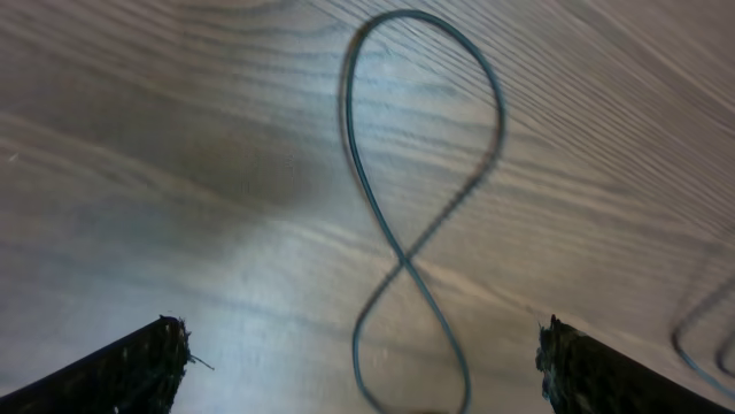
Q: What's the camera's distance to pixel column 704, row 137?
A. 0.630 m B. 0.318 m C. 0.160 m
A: B
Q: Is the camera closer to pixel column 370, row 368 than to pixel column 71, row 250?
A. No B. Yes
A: A
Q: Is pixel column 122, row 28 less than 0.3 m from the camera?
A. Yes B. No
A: A
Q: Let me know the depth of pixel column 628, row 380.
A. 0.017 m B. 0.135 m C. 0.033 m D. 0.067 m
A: D
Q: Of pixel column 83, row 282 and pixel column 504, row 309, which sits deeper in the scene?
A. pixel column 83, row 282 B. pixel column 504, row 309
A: B
